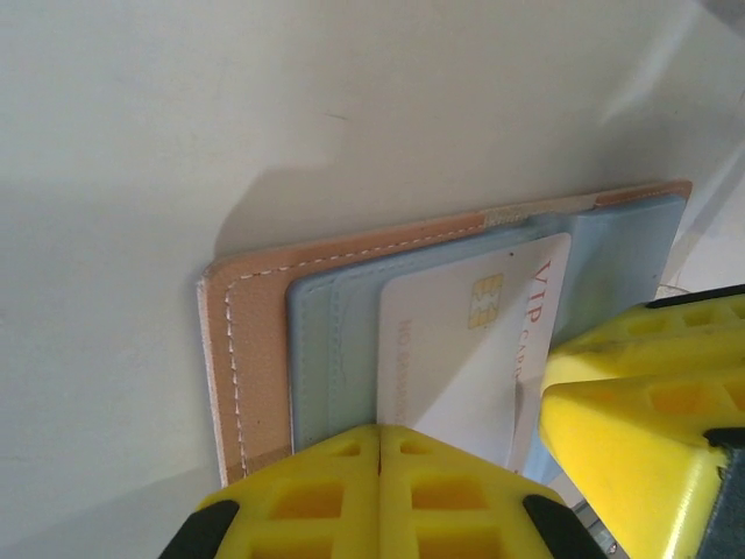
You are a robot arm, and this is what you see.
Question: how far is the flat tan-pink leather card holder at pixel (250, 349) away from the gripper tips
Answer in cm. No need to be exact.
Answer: 4 cm.

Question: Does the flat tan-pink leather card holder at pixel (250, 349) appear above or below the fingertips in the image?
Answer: Above.

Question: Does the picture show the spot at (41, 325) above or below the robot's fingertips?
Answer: Above.

